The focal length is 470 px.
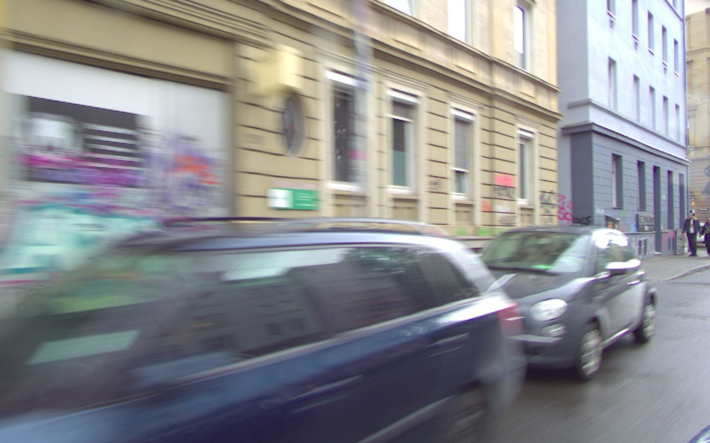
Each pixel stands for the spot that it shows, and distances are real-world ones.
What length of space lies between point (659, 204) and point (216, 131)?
22384 millimetres

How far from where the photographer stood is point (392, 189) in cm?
936

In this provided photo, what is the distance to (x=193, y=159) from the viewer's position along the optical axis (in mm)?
6221

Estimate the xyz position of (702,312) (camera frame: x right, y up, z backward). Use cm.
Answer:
(584, -148, -869)

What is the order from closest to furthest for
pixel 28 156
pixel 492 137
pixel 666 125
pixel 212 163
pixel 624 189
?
1. pixel 28 156
2. pixel 212 163
3. pixel 492 137
4. pixel 624 189
5. pixel 666 125

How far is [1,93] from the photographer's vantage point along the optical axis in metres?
4.66

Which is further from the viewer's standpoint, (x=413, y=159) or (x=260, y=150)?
(x=413, y=159)

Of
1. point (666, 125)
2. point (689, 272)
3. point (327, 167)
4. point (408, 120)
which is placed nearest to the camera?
point (327, 167)

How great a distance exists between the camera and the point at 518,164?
12.7m

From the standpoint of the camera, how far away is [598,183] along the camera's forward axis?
16.6 meters

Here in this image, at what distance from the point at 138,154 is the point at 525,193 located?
433 inches

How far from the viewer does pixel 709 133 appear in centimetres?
3952

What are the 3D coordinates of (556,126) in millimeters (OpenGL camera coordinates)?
(6929, 3164, -17306)

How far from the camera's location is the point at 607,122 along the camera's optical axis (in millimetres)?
17464

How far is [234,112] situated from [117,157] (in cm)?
174

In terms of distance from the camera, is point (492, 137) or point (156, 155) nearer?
point (156, 155)

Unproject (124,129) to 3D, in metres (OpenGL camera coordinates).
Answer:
(-2.81, 1.08, -5.54)

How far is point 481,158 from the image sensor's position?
37.5 ft

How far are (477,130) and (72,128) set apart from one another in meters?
8.79

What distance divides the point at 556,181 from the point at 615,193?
6.99 feet

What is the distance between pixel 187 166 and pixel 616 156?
17296 millimetres

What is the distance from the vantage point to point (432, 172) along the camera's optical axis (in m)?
9.96

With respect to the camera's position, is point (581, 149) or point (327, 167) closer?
point (327, 167)
